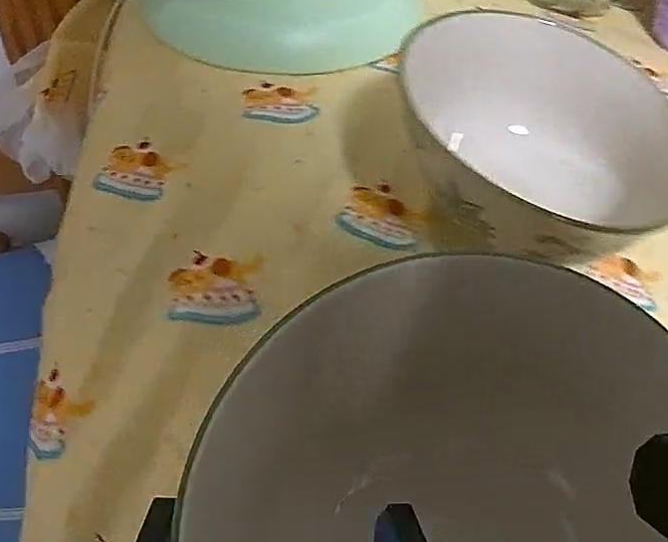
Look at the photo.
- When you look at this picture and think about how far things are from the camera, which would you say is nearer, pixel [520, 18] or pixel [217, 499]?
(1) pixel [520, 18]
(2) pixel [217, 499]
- 2
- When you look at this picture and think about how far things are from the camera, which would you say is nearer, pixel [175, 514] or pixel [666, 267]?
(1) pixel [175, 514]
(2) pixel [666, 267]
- 1
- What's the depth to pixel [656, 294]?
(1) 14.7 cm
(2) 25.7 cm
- 2
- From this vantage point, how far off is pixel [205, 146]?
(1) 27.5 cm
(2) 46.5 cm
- 1
